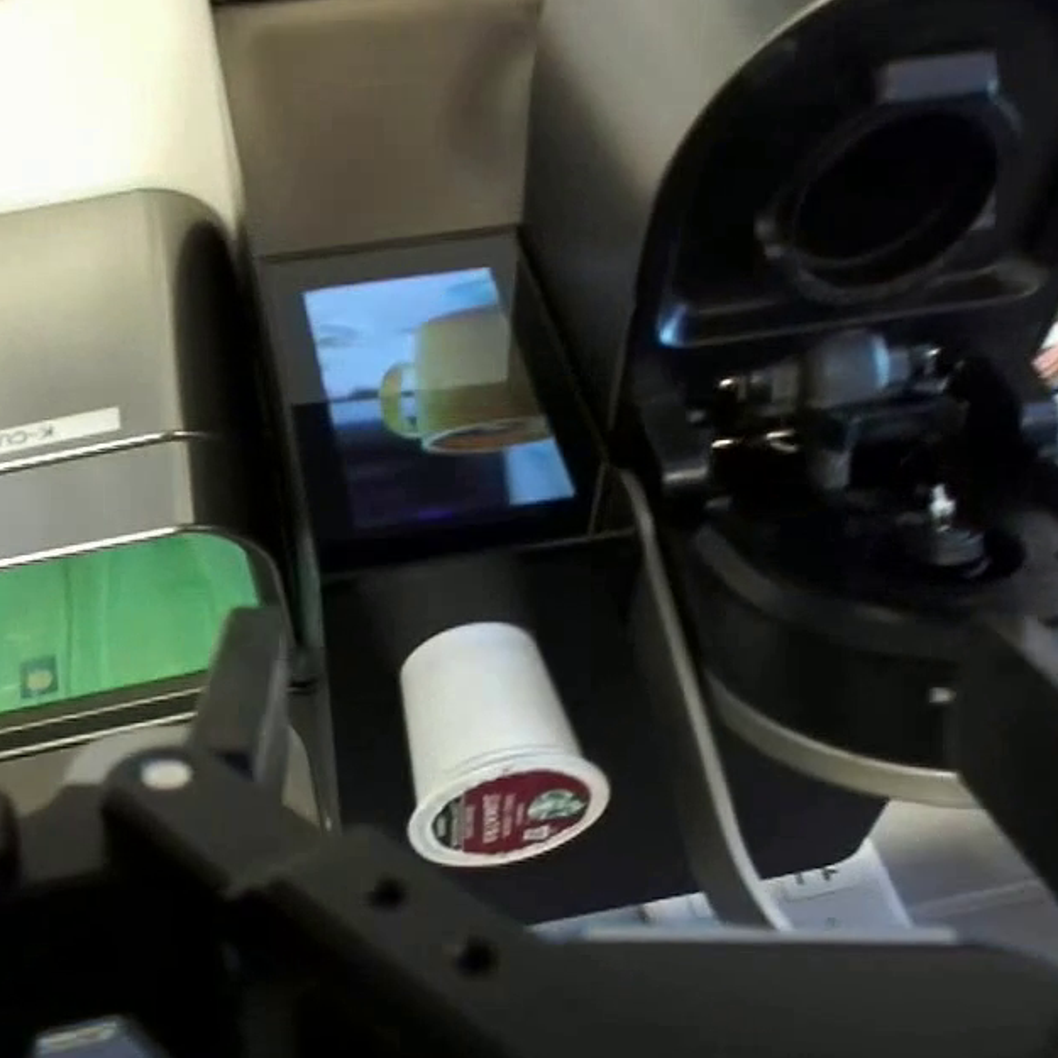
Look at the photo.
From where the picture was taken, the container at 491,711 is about 29.7 cm away.
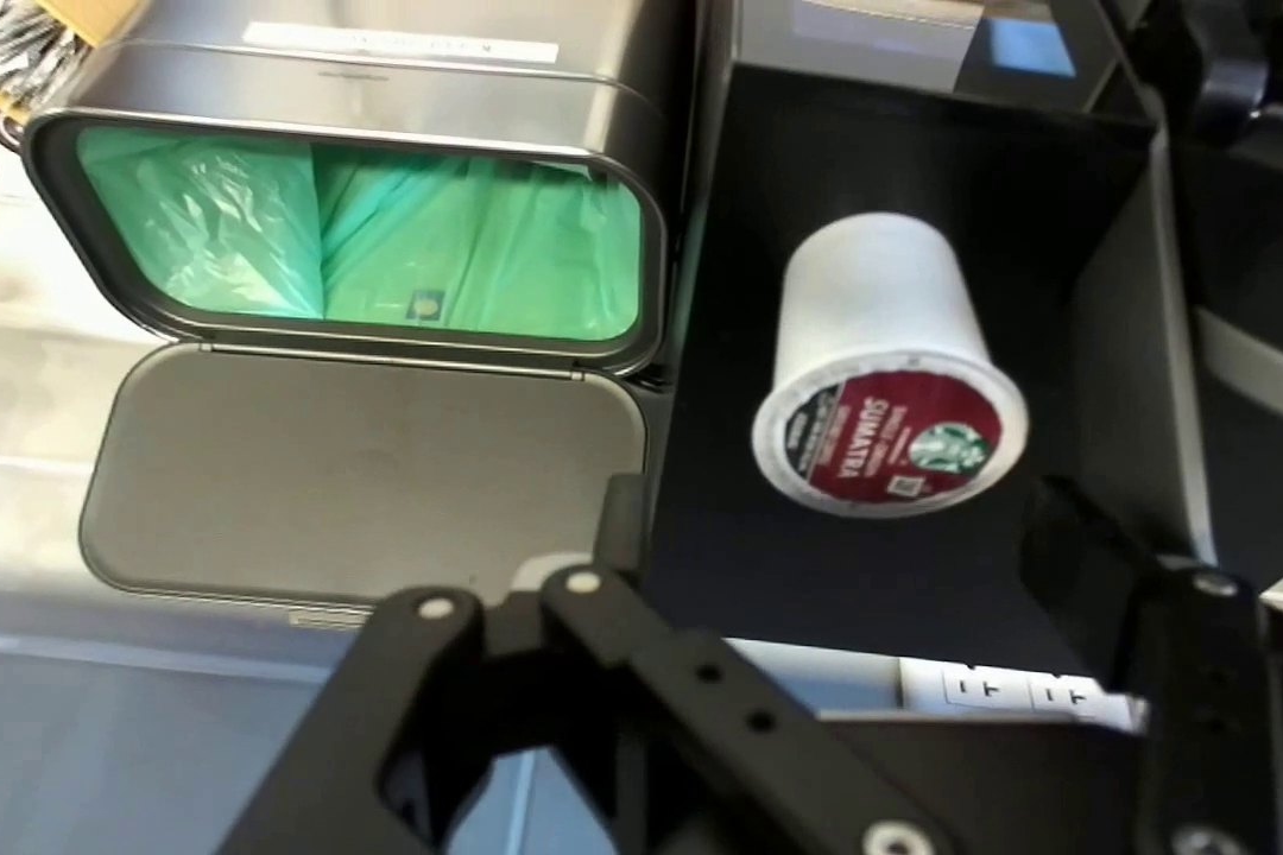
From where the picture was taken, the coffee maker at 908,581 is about 27.9 cm away.
